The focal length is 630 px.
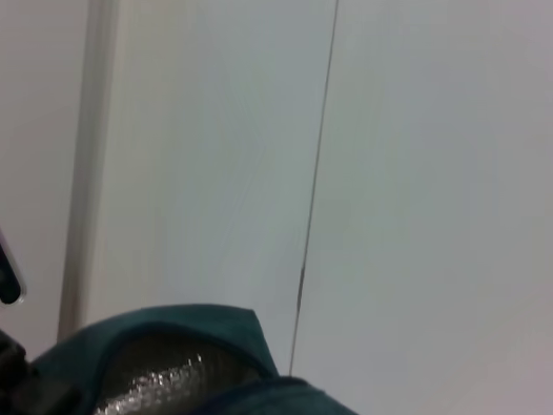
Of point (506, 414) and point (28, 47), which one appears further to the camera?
point (28, 47)

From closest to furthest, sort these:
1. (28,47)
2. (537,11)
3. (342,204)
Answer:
1. (537,11)
2. (342,204)
3. (28,47)

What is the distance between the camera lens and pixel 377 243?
551 mm

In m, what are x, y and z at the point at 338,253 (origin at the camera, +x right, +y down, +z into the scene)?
(0.057, 0.043, 0.592)

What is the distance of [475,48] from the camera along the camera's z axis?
465mm

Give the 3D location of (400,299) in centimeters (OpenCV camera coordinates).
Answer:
(10.4, 7.8, 53.8)

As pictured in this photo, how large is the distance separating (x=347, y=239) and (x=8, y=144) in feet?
2.674

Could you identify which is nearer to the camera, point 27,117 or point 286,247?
point 286,247

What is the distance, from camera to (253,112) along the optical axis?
69.2 centimetres

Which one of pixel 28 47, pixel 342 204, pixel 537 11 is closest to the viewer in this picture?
pixel 537 11

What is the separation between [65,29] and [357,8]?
0.730m

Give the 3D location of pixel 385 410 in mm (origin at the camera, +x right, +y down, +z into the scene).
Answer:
(96, 179, 565)

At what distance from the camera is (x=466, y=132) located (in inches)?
18.72

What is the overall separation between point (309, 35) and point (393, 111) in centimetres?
13.5

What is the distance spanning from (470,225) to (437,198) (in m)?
0.035

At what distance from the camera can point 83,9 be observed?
112.1 centimetres

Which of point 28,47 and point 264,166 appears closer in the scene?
point 264,166

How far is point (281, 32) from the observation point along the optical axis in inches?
25.48

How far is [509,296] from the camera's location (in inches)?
18.00

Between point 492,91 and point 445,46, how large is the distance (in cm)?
5.7

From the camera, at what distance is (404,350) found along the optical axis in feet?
1.776

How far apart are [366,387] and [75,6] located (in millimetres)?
855

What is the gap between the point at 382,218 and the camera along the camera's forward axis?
545 mm
